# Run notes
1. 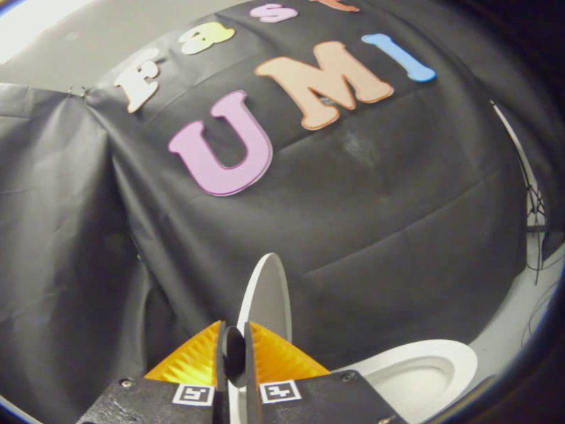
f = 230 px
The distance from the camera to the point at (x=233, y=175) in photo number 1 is 67 cm.
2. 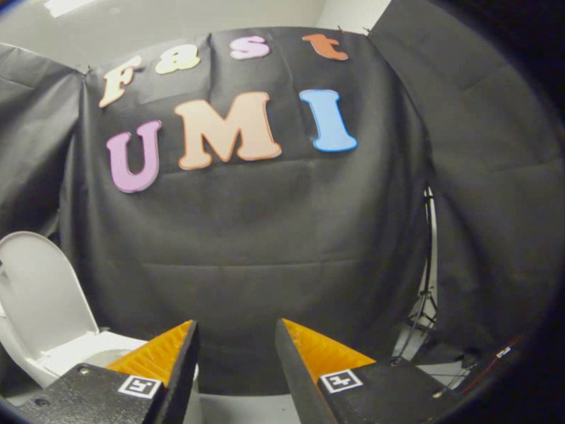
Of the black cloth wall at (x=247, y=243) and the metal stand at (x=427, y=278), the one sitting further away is the metal stand.
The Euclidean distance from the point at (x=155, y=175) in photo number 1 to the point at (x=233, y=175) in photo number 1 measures 31 cm.
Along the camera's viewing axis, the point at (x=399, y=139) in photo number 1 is 58 cm out.
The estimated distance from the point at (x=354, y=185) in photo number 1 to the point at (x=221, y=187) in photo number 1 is 39 cm.
